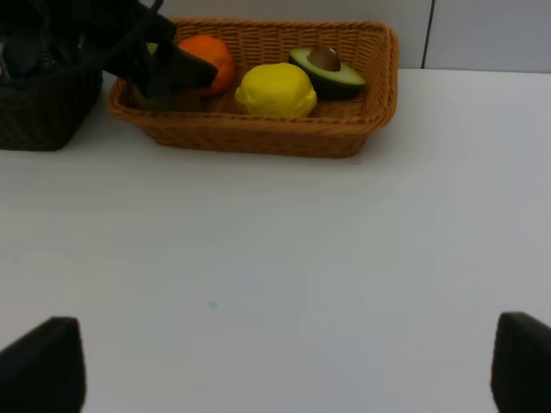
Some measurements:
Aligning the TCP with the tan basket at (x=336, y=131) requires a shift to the right.
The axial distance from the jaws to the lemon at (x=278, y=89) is 43.8 centimetres.
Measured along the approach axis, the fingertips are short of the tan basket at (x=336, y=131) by 38.0 centimetres.
